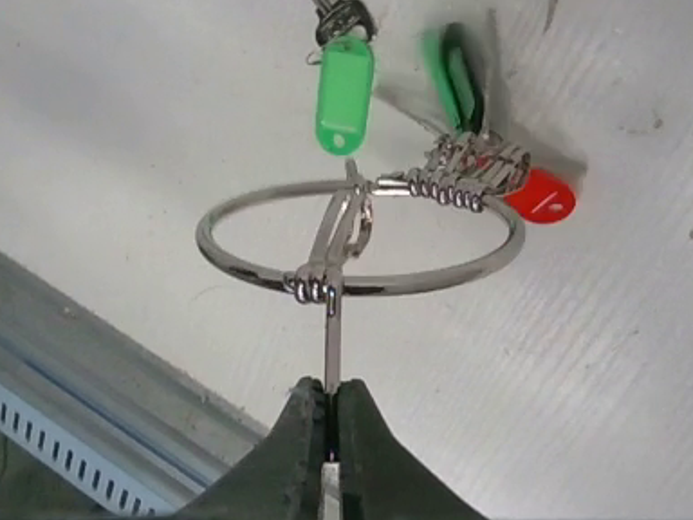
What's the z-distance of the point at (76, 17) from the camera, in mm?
343
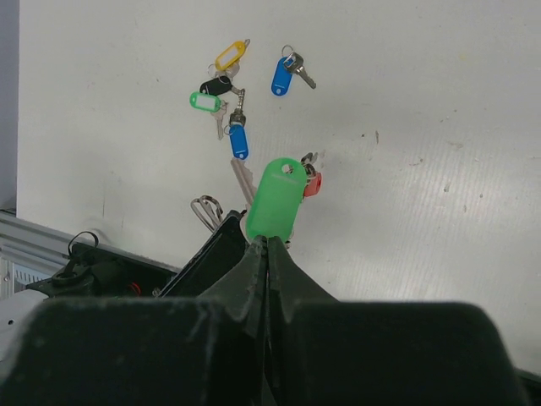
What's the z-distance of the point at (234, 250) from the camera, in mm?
177
